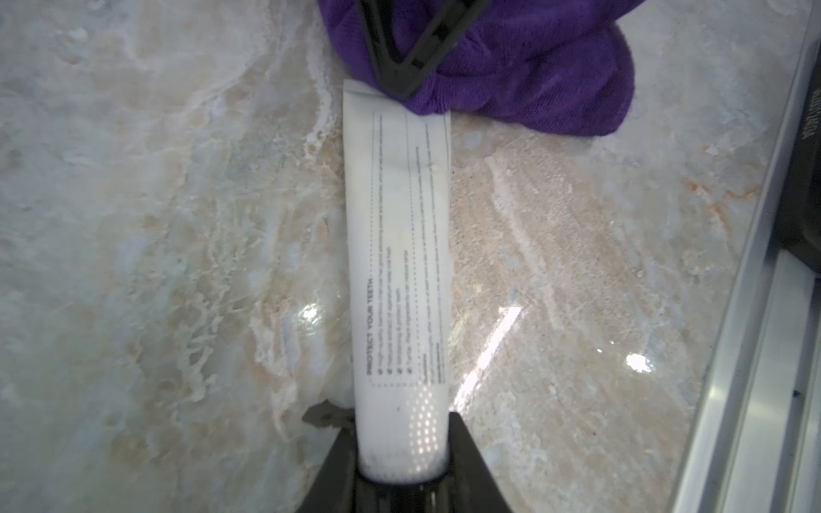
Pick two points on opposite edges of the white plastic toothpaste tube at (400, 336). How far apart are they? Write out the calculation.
Actual size ≈ 12.9 cm
Endpoints: (396, 102), (403, 483)
Size in pixels = sqrt((403 - 396)^2 + (483 - 102)^2) = 381 px
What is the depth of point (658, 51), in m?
0.18
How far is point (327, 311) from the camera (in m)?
0.11
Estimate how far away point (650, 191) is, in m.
0.15
